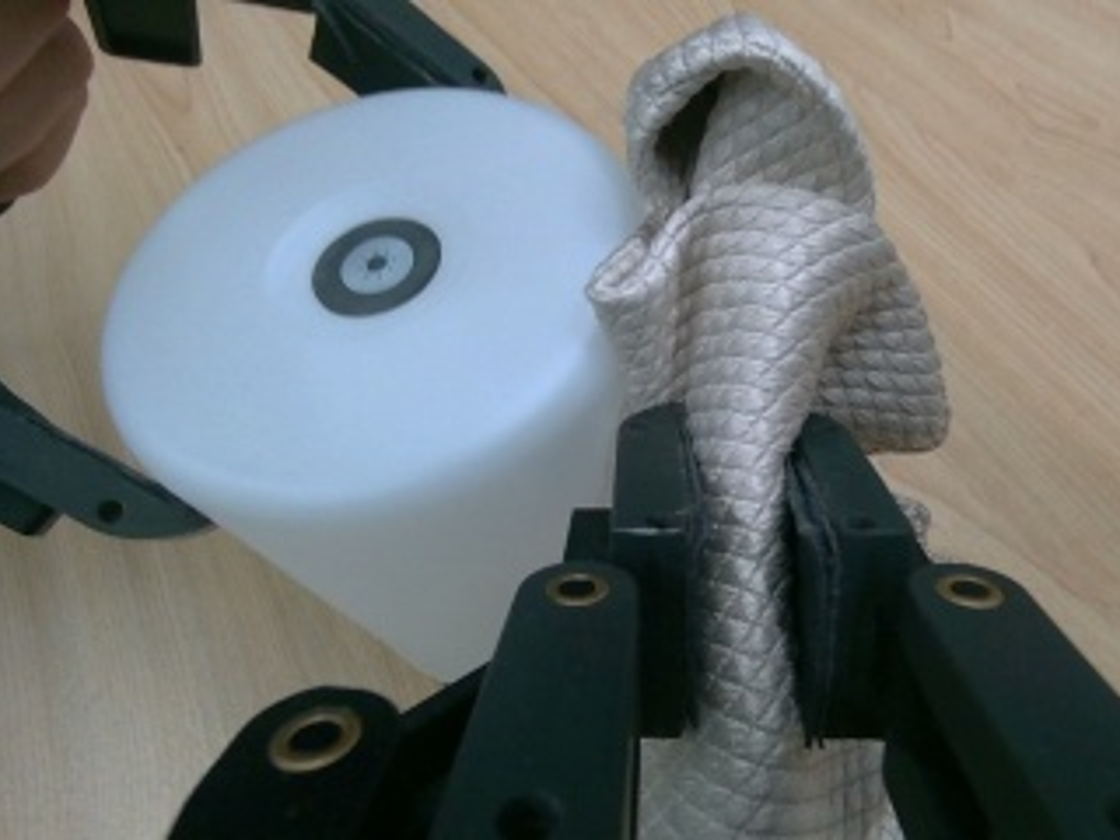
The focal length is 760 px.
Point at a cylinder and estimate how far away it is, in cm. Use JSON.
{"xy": [355, 404], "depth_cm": 10.0}
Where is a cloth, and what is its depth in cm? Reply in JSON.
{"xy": [778, 299], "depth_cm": 9.1}
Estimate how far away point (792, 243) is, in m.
0.091
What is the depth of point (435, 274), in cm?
11.1
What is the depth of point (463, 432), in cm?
9.7
